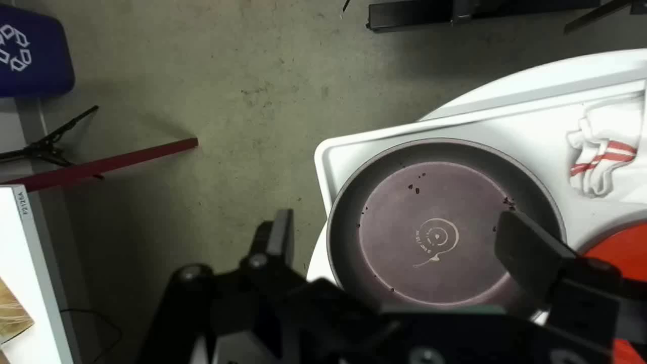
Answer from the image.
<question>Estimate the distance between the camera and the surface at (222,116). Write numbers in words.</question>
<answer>one hundred fifty-one centimetres</answer>
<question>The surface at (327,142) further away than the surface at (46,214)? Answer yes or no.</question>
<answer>no</answer>
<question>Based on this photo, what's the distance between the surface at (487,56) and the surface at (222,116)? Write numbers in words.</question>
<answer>one hundred centimetres</answer>
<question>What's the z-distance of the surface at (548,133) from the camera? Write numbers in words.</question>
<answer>fifty centimetres</answer>
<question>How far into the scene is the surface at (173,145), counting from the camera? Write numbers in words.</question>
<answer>one hundred forty-one centimetres</answer>
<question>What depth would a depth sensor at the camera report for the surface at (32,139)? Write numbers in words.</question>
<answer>one hundred seventy-four centimetres</answer>
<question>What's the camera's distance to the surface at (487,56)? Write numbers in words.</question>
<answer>one hundred twenty-one centimetres</answer>
